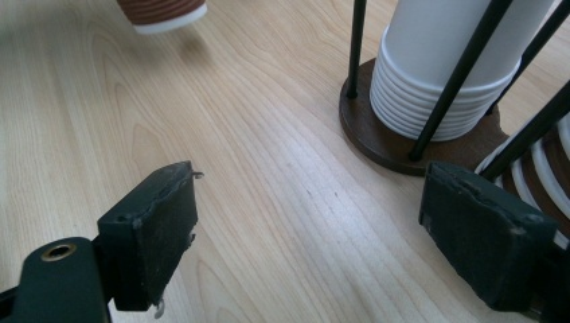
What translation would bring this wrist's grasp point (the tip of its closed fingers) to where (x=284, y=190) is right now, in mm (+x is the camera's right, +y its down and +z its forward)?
(-9, 13, 84)

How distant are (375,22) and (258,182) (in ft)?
0.638

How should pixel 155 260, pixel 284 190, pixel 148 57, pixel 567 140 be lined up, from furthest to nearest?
pixel 148 57 > pixel 284 190 > pixel 567 140 > pixel 155 260

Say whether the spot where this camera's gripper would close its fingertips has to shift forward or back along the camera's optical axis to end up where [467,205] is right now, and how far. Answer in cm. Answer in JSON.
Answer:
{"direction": "back", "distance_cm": 3.8}

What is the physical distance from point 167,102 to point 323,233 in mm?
169

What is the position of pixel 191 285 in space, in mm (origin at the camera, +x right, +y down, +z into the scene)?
(-54, 73, 170)

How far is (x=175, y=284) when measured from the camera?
0.171 meters

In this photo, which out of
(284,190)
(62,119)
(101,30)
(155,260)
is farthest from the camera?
(101,30)

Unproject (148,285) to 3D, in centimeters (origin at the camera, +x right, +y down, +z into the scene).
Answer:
(-3.1, 2.8, 6.6)

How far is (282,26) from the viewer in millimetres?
285

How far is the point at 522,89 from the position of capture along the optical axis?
0.726 ft

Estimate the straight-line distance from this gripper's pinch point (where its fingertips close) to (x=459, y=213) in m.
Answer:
0.052

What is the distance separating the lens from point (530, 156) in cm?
11.7

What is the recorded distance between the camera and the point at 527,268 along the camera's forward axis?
0.062 meters

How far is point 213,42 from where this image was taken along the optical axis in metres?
0.282

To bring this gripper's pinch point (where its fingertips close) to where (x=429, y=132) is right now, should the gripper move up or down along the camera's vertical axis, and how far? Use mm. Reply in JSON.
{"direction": "up", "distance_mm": 22}

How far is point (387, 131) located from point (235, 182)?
0.109 meters

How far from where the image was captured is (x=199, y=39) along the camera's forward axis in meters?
0.286

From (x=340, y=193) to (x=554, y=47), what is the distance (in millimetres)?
224

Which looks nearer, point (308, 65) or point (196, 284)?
point (196, 284)

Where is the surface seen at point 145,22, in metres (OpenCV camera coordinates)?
(-0.104, -0.105, 0.219)

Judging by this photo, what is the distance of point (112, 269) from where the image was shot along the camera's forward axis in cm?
6.4

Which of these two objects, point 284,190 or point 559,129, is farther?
point 284,190

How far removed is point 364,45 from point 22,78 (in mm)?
328

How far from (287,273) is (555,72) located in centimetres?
25.6

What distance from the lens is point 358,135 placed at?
0.657 feet

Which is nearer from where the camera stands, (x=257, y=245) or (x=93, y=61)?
(x=257, y=245)
